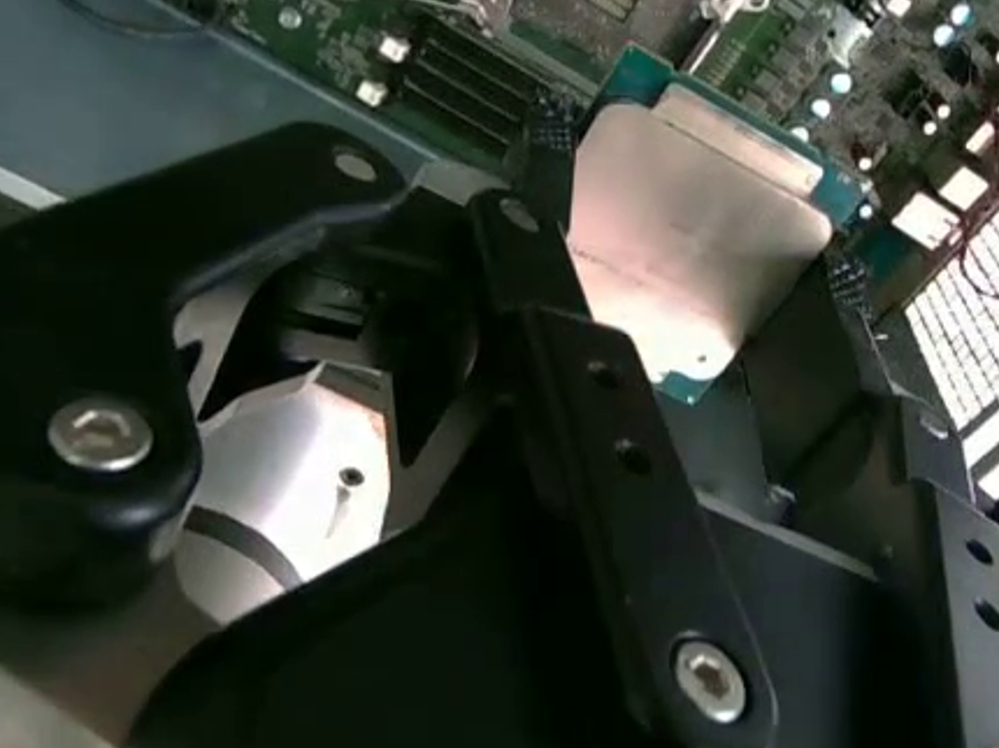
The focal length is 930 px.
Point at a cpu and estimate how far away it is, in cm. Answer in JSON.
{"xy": [700, 259], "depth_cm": 14.7}
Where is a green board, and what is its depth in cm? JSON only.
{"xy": [893, 19], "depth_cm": 34.7}
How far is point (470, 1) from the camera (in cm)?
33.4
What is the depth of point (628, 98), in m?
0.134
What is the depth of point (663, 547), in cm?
7.0
